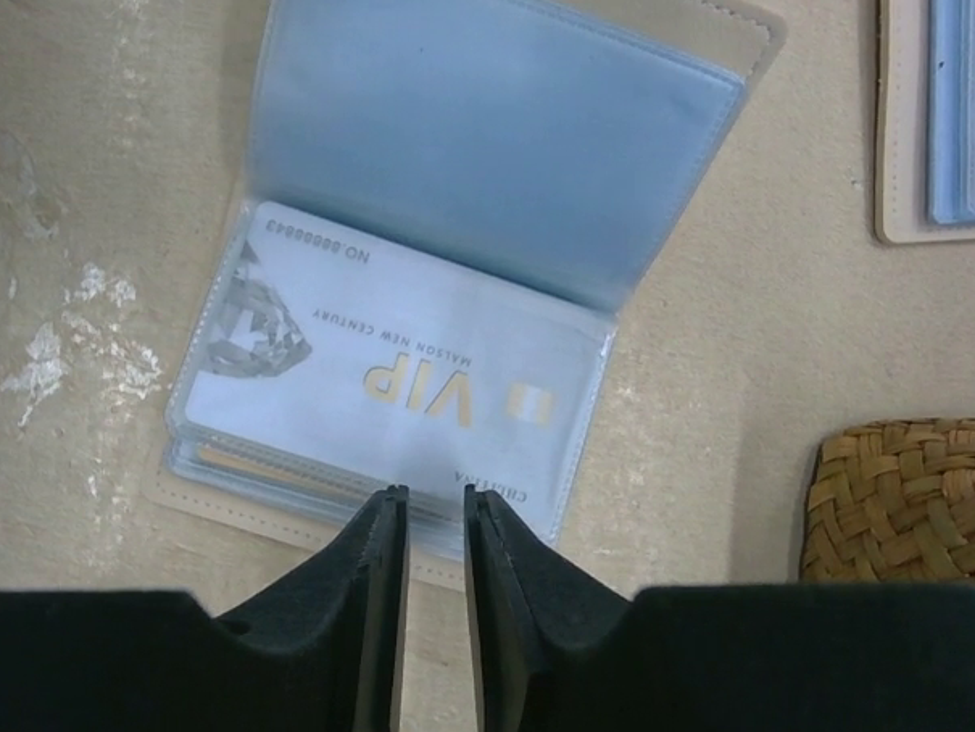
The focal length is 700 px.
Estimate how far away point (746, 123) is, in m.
0.19
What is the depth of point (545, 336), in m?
0.17
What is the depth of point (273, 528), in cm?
18.3
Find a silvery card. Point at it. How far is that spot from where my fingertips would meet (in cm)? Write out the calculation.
Where the fingertips would meet: pixel (434, 531), depth ≈ 14.6 cm
Silvery card: pixel (389, 368), depth ≈ 16.4 cm
Ahead = object depth − fingertip depth = 16.4 − 14.6 = 1.8 cm
Right of the fingertips ≈ -1.1 cm
Down from the fingertips ≈ -3.4 cm
Total distance = √(ahead² + right² + down²) = √(1.8² + (-1.1)² + (-3.4)²) = 4.0 cm
